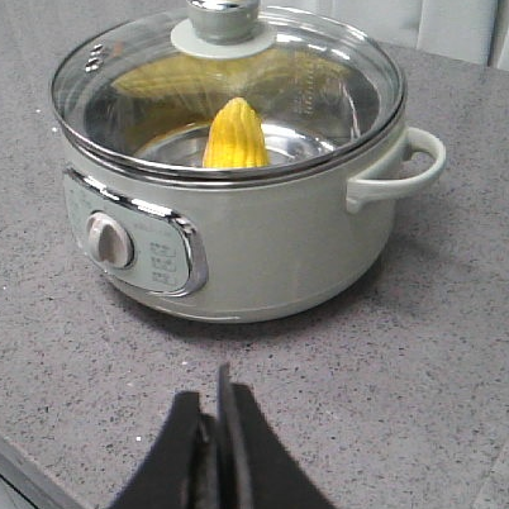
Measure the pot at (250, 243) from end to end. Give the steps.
True size ≈ 24.6 cm
Edges: (74, 236), (401, 73)
Size in the image = √((401 − 74)² + (236 − 73)²) = 365 px
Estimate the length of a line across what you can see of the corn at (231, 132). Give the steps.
True size ≈ 4.0 cm
Edges: (209, 134), (261, 131)
Size in the image = √((261 − 209)² + (134 − 131)²) = 52 px
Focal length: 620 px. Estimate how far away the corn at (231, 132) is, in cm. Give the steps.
Depth = focal length × true size ÷ size in the image = 620 × 4.0 ÷ 52 = 47.7 cm
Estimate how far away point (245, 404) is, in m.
0.106
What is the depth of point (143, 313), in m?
0.466
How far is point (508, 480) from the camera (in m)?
0.353
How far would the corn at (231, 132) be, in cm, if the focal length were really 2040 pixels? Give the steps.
Depth = focal length × true size ÷ size in the image = 2040 × 4.0 ÷ 52 = 156.9 cm
